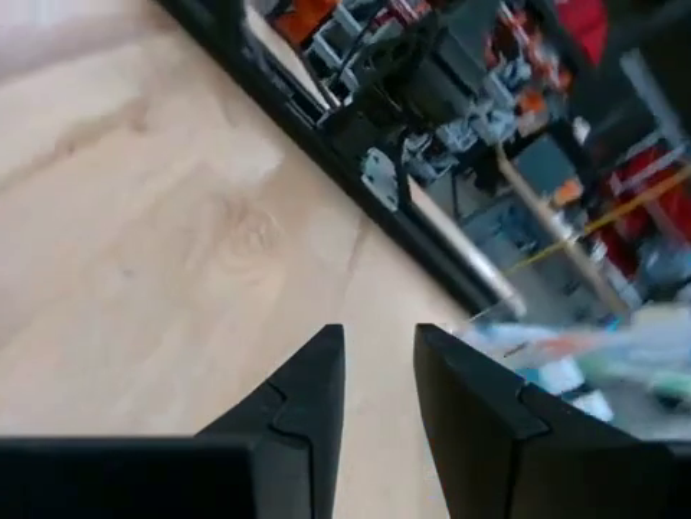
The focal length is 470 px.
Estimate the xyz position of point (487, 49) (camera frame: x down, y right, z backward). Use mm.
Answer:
(-180, 122, -403)

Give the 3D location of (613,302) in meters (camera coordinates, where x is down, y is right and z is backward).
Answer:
(0.194, 1.225, -2.147)

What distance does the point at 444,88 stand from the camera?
0.398 meters

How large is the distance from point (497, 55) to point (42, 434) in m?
1.994

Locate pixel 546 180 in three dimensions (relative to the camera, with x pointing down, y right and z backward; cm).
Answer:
(-34.0, 86.9, -204.0)

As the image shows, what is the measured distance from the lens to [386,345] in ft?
1.203

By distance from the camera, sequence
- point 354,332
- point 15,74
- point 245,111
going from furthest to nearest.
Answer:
point 245,111 > point 354,332 > point 15,74

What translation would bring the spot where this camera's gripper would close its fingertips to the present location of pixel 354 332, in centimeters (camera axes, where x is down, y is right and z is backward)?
(3.4, -0.1, -23.5)

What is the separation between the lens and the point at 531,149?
195.3cm

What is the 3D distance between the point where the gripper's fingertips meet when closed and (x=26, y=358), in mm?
145

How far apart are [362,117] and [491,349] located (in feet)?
0.772

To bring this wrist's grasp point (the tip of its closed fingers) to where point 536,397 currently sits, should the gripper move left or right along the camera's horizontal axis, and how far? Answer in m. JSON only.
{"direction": "right", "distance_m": 0.021}

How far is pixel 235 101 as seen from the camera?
1.323 ft

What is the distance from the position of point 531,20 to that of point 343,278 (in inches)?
71.17

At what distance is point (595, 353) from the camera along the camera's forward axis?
357mm

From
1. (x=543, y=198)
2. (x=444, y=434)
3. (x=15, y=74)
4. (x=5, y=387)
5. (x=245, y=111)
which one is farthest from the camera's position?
(x=543, y=198)

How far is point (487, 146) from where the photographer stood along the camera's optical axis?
2.028 m

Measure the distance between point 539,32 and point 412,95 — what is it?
5.563ft

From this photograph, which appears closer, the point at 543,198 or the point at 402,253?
the point at 402,253

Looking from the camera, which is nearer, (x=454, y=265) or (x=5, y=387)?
(x=5, y=387)

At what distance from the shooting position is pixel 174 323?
0.760 ft

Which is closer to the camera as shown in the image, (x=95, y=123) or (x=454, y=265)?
(x=95, y=123)

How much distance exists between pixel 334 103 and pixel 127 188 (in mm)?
314

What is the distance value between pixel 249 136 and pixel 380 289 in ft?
0.564

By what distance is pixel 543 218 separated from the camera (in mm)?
2042

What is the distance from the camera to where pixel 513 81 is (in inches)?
73.71

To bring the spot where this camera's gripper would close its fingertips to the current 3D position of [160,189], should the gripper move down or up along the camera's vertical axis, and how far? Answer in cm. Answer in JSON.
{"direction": "up", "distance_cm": 6.1}
